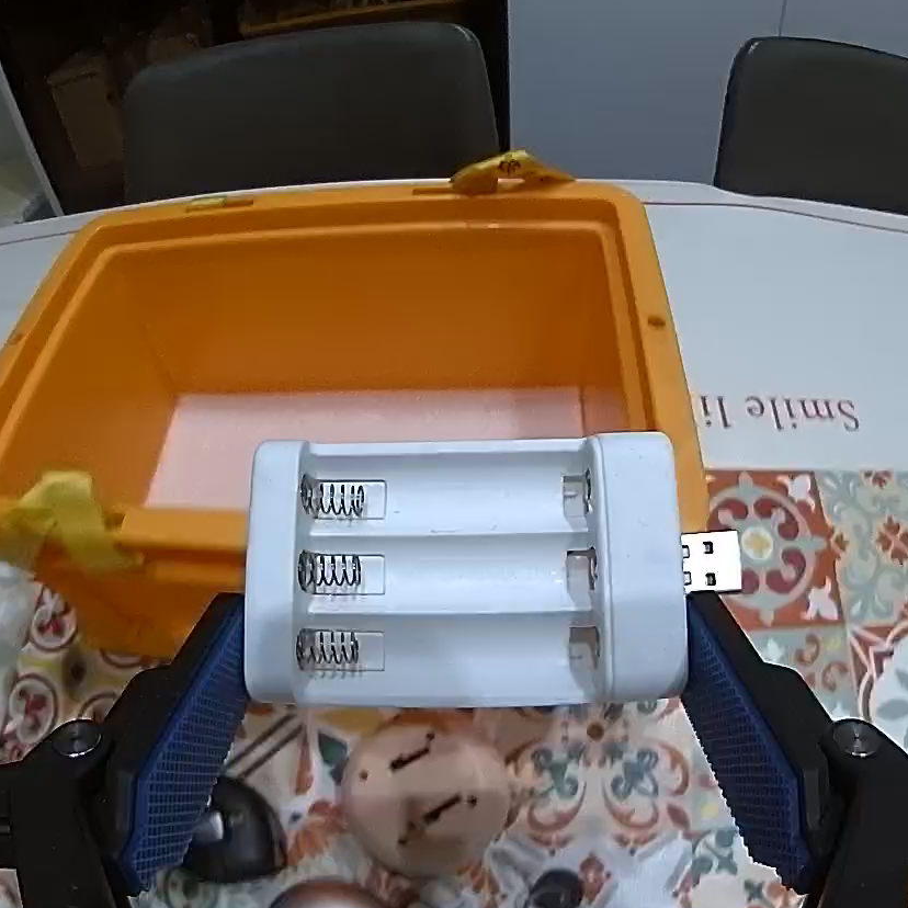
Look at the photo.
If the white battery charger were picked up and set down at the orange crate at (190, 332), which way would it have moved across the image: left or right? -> left
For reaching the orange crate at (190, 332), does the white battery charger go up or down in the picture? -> up
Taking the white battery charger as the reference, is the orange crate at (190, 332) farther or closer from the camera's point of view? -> farther
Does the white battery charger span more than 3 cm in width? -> Yes.
